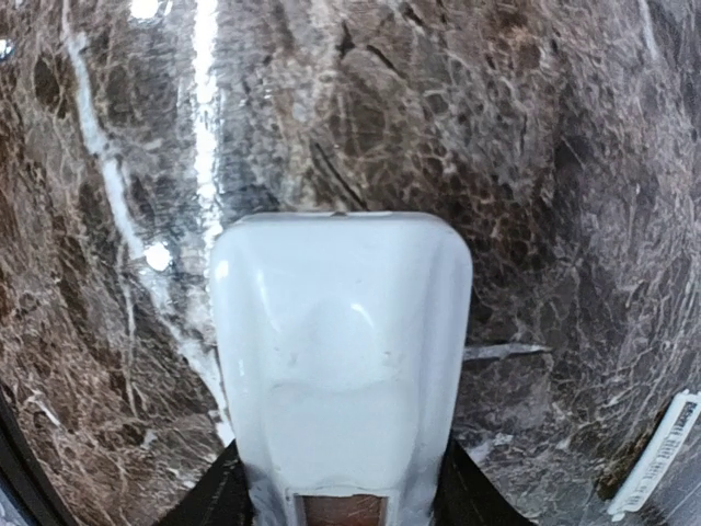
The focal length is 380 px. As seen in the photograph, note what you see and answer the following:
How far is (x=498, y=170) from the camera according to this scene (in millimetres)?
72

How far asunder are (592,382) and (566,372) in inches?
0.48

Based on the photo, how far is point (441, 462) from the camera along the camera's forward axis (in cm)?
7.6

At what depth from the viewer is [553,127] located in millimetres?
68

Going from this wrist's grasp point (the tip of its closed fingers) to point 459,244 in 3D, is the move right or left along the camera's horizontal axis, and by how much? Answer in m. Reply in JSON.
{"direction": "right", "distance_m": 0.020}

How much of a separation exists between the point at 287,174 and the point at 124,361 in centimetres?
6.7

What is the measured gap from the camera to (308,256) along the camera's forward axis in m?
0.061

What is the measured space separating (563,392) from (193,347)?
100mm

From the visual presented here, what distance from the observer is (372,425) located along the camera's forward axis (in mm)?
64

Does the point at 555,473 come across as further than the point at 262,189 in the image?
Yes

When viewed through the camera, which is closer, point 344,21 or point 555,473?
point 344,21

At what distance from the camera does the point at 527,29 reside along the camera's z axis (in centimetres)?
6.2

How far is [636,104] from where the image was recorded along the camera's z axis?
65mm

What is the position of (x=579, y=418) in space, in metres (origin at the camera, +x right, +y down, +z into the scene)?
(0.073, 0.047, 0.092)

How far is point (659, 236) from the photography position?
7.4 centimetres

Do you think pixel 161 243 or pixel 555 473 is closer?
pixel 161 243

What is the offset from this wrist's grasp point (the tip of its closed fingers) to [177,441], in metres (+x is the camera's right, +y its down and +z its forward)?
(-0.049, 0.001, 0.003)

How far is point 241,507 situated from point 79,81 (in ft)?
0.353

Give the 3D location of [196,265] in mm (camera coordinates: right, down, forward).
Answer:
(-32, 0, 79)

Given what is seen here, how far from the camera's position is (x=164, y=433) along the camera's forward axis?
0.313 ft

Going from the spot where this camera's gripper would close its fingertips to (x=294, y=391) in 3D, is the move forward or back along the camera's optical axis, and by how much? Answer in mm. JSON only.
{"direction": "back", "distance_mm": 30}

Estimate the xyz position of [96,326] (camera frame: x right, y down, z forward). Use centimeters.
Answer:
(-6.5, 1.7, 8.5)

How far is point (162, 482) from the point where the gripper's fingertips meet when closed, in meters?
0.066

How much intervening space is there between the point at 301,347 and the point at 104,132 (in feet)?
0.213
